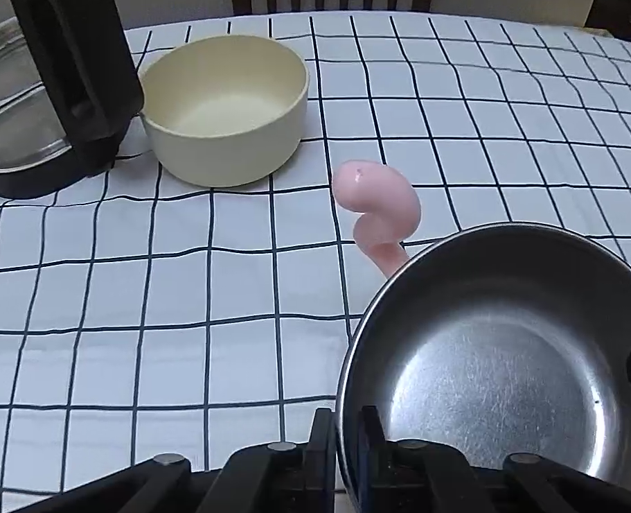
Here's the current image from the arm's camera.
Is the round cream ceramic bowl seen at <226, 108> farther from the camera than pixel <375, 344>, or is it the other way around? the round cream ceramic bowl seen at <226, 108>
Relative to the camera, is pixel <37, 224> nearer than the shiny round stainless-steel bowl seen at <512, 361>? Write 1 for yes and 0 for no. 0
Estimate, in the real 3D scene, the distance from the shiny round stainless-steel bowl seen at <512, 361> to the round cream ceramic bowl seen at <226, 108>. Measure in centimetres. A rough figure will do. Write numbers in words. twenty-nine centimetres
